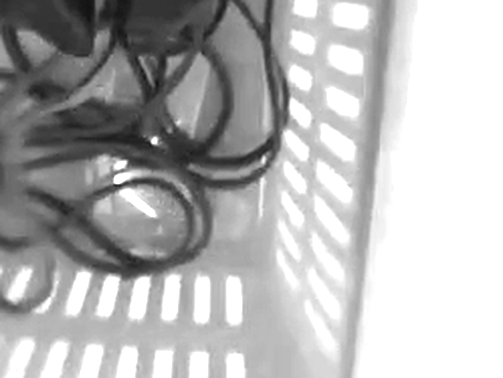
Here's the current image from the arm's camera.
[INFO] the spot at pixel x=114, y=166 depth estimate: 148 millimetres.
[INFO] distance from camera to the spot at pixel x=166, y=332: 138 millimetres.
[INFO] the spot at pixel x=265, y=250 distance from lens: 153 millimetres.
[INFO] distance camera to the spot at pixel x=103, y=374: 125 millimetres.
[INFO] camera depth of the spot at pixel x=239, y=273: 154 millimetres.
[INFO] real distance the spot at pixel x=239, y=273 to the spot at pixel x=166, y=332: 24 millimetres.
